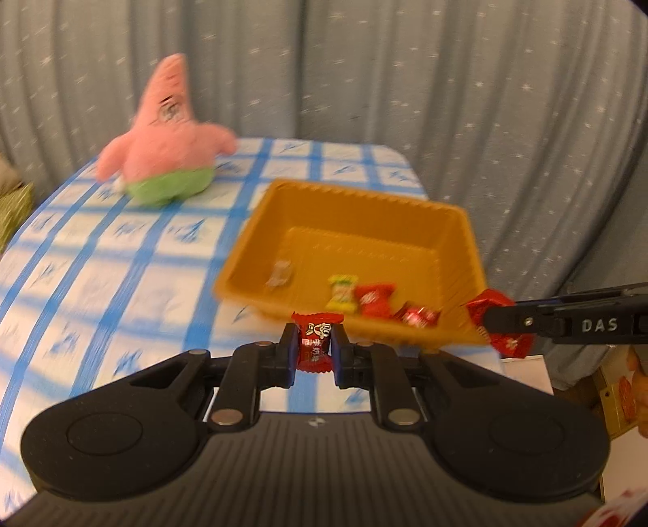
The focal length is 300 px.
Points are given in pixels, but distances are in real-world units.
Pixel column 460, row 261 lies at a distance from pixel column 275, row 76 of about 552mm.
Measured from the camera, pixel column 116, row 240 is 397mm away.
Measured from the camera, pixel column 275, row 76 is 593mm away.
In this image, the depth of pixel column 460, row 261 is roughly 340mm.
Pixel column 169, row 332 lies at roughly 301mm from the camera.
